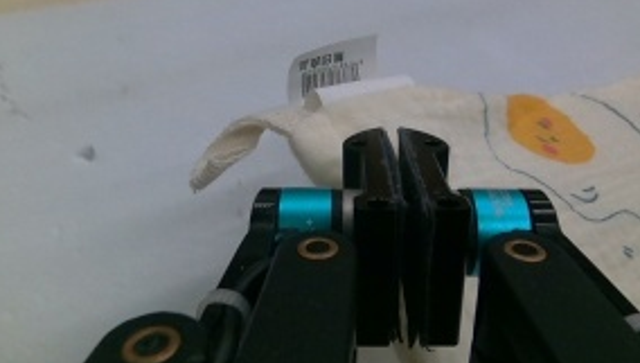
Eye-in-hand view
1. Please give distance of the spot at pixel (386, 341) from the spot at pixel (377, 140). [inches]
1.6
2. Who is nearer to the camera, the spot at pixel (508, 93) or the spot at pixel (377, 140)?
spot at pixel (377, 140)
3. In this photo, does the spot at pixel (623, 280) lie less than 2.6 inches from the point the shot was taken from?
no
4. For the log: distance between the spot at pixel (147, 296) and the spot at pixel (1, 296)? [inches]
1.6
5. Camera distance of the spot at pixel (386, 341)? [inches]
3.2
